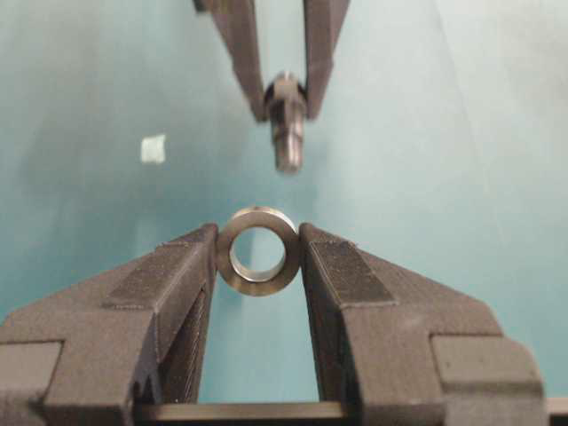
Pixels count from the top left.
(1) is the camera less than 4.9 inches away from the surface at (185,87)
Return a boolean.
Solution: false
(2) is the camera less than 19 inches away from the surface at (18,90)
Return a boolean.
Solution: true
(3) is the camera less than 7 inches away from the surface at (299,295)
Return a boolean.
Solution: false
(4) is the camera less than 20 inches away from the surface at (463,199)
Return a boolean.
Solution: true
